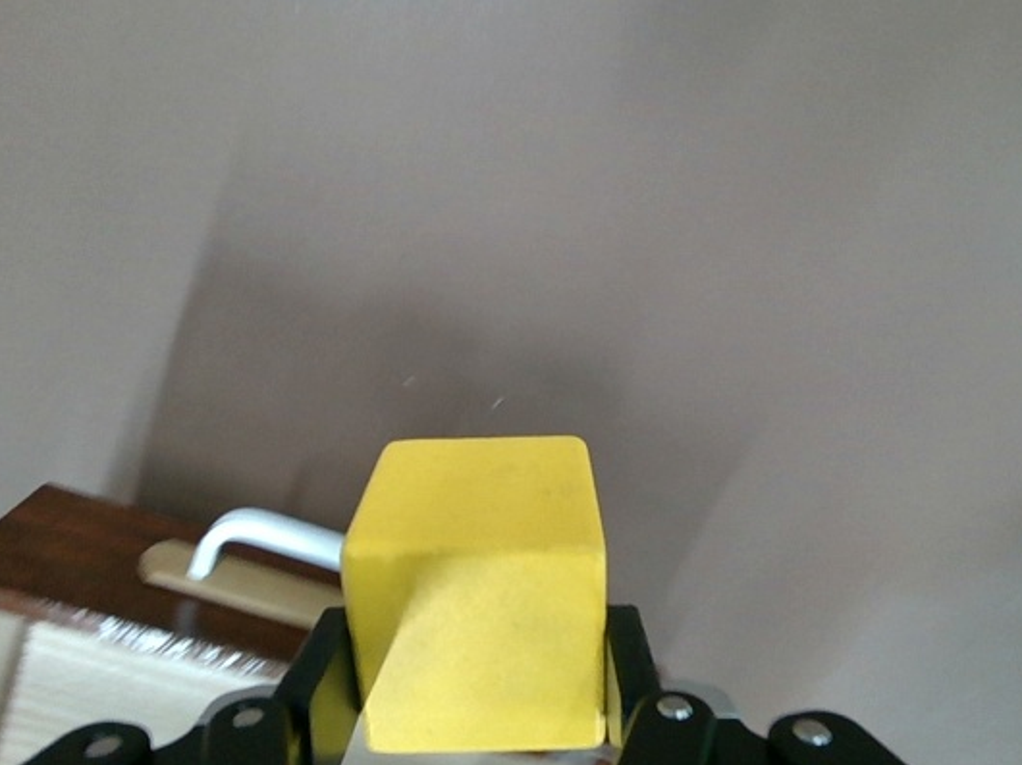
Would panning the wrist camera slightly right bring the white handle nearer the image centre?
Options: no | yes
no
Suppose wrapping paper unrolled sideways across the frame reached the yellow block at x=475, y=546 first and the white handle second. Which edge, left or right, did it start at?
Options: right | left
right
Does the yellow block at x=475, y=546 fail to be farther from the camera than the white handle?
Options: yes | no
yes
